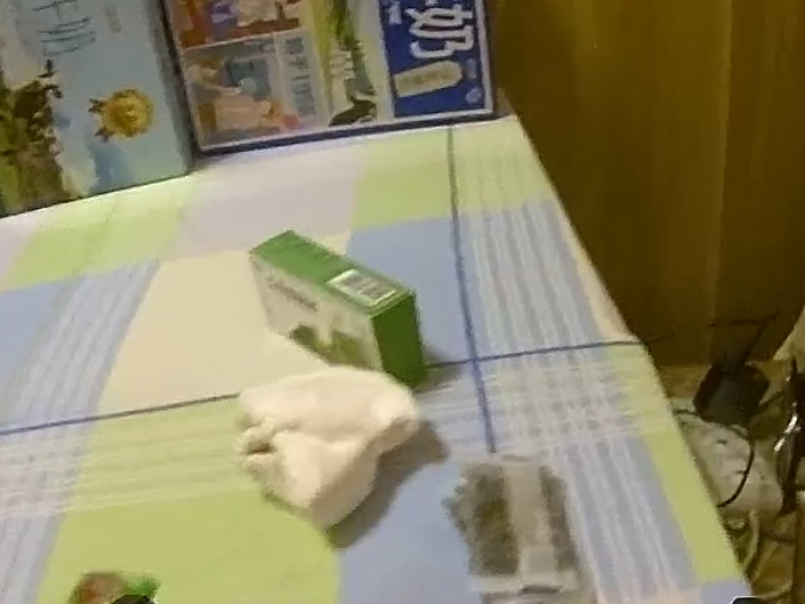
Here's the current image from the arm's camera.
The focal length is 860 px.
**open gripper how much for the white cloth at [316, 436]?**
roughly 0.068 metres

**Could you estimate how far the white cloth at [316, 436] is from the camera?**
roughly 0.379 metres

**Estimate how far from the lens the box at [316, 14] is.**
roughly 0.687 metres

